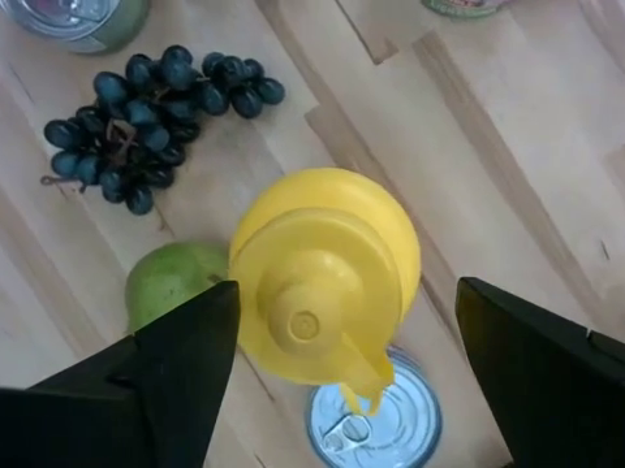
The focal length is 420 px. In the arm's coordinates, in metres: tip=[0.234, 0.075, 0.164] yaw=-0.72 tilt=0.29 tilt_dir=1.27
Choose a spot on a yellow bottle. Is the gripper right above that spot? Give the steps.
Yellow bottle: pixel (323, 272)
Spot straight below the gripper: (359, 303)
Offset right in the image ≈ -0.009 m
Offset up in the image ≈ 0.008 m
Image right, in the arm's axes = (cos(yaw), sin(yaw)) = (cos(-0.72), sin(-0.72)) = (0.752, -0.659)
Image up, in the arm's axes = (-sin(yaw), cos(yaw)) = (0.659, 0.752)
Move = offset right × image right + offset up × image up = -0.009 × (0.752, -0.659) + 0.008 × (0.659, 0.752) = (-0.001, 0.012) m
Target = tip + move = (0.234, 0.075) + (-0.001, 0.012) = (0.233, 0.087) m
Distance to move = √((-0.001)² + 0.012²) = 0.012 m
Lined up (within 0.02 m)? 0.012 < 0.02, so yes
